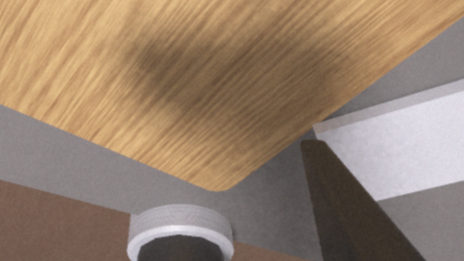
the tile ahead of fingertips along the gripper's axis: 105mm
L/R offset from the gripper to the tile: 156mm to the right
